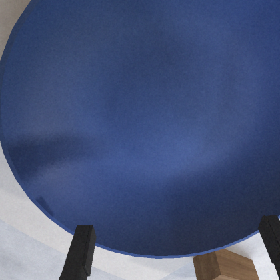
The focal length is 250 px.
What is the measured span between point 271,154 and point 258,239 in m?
0.110

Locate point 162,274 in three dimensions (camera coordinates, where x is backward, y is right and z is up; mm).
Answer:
(-219, 21, -132)

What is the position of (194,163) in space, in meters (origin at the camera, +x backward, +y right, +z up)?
(-0.148, 0.033, -0.014)

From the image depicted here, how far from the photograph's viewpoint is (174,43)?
0.371 feet

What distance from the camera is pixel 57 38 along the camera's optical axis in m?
0.096

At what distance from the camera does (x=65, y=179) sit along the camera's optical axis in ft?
0.437

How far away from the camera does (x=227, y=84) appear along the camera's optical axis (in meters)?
0.123

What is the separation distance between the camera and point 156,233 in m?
0.149

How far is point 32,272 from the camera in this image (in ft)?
0.735

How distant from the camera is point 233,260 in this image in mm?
192

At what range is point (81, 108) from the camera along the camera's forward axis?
127mm

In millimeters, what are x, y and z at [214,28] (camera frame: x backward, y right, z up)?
(-107, 36, 54)

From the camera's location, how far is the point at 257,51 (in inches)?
4.31
